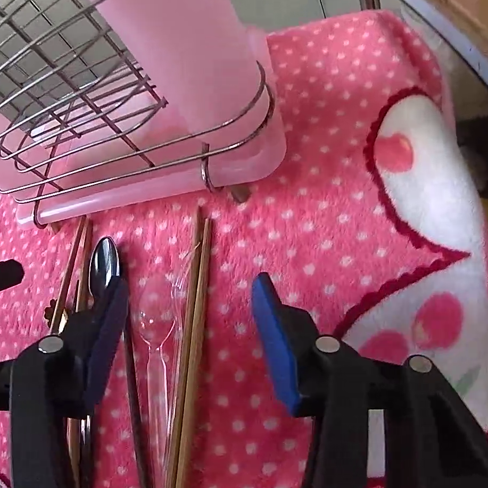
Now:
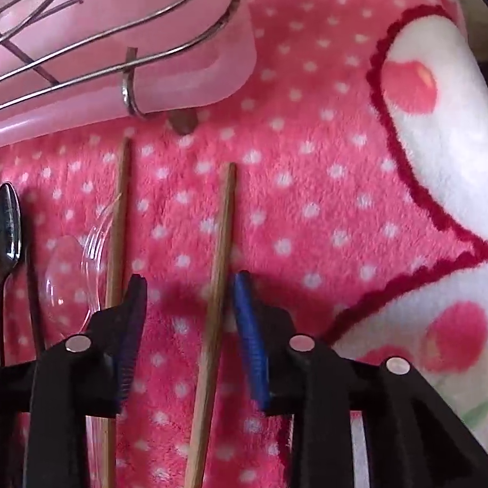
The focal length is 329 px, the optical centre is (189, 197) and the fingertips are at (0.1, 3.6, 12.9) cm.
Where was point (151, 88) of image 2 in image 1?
[219, 169]
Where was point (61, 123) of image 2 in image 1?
[151, 195]
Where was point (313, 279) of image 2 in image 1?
[330, 288]
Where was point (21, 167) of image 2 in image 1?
[116, 227]
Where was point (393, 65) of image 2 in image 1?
[381, 139]
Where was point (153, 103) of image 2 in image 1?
[221, 180]
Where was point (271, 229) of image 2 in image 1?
[301, 258]
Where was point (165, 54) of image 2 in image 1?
[228, 148]
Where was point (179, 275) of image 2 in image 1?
[240, 294]
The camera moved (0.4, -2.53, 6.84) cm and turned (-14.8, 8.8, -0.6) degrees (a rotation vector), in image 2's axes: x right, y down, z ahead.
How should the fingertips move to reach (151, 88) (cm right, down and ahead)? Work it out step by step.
Same point in image 1: (219, 169)
Lens distortion: too large to triangulate
Depth by eye ≈ 12.5 cm
Right of the camera ≈ -1.5 cm
Down from the camera ≈ -4.4 cm
From the fingertips = (right, down, depth) - fingertips = (-1.5, -4.4, 12.5) - (0.1, 3.6, 12.9) = (-1.6, -8.0, -0.4) cm
Between the fingers? no
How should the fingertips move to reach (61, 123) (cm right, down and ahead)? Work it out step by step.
Same point in image 1: (151, 195)
Lens distortion: too large to triangulate
Depth by eye ≈ 14.6 cm
Right of the camera ≈ -6.1 cm
Down from the camera ≈ -3.5 cm
From the fingertips = (right, down, depth) - fingertips = (-6.1, -3.5, 14.6) - (0.1, 3.6, 12.9) = (-6.2, -7.1, 1.7) cm
Between the fingers? no
